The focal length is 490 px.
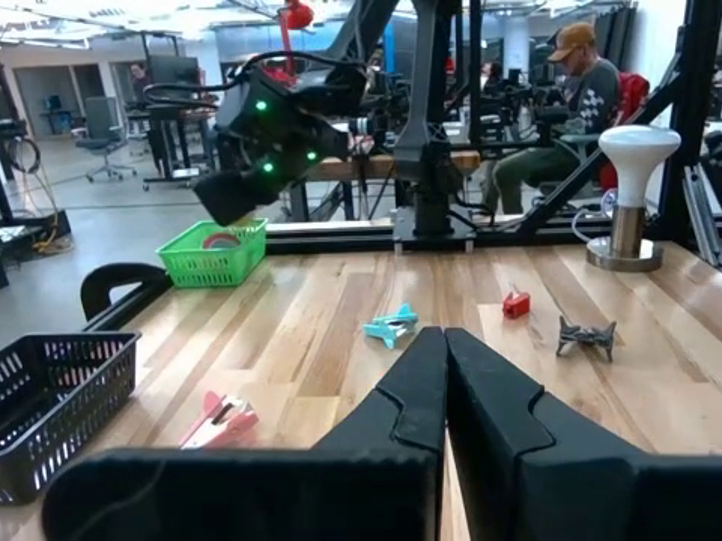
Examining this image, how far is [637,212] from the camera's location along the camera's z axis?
62.0 centimetres

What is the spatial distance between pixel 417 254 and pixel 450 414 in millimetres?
666

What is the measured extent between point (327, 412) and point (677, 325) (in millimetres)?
372

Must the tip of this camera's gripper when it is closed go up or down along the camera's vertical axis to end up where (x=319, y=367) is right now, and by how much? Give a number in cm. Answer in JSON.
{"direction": "down", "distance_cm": 7.2}

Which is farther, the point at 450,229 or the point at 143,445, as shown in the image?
the point at 450,229

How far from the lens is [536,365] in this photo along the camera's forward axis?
0.436m

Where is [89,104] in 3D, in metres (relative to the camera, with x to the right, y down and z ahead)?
(-2.333, -1.435, 4.381)

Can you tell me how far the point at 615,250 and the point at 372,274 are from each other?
33.9cm

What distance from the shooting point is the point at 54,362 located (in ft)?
1.556

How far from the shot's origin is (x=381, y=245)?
785 millimetres

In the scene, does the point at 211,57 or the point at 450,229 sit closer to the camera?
the point at 450,229

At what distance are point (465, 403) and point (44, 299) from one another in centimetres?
330.9

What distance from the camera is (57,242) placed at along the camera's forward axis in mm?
3667

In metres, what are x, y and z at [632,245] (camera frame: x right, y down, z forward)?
(0.369, -0.034, 0.633)

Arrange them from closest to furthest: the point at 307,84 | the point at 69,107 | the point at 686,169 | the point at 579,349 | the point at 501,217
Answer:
the point at 579,349 < the point at 307,84 < the point at 686,169 < the point at 501,217 < the point at 69,107

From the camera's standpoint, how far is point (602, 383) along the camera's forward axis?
40.2cm

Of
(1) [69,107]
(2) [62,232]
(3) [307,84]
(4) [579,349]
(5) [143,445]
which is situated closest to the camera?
(5) [143,445]

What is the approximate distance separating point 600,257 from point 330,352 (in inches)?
15.85

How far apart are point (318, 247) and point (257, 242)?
3.88 inches

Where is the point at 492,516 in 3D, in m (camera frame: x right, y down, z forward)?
(0.019, 0.036, 0.069)

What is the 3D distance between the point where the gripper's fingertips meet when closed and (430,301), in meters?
0.488

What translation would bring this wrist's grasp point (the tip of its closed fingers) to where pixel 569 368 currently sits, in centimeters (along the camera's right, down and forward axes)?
(17.1, 7.0, 32.1)

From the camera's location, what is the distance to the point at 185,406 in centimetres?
42.5

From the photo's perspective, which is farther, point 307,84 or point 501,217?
point 501,217

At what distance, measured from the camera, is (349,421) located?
2.64 inches

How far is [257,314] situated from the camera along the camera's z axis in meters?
0.592

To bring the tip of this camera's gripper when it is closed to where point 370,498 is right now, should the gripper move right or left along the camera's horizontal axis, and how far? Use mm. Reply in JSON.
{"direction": "left", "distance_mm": 18}
